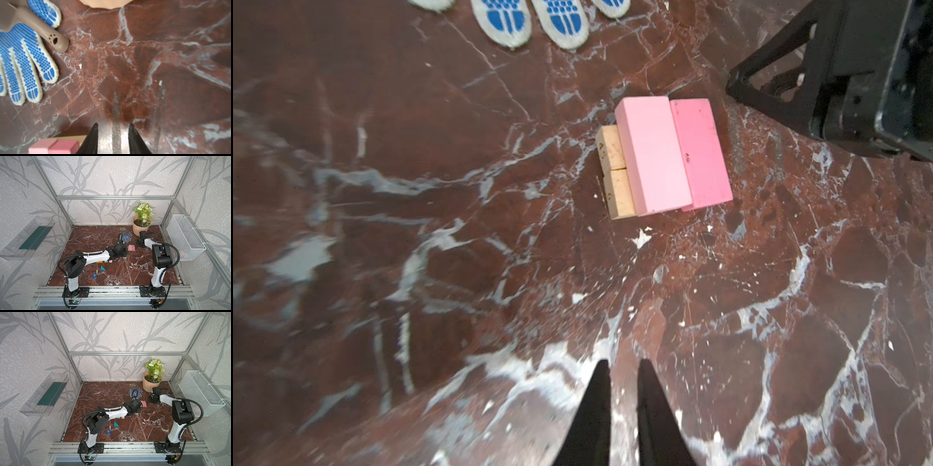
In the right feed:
Compute the distance from the fingertips to the tower near (x=664, y=158). Give it in inches. Don't use digits.
Four inches
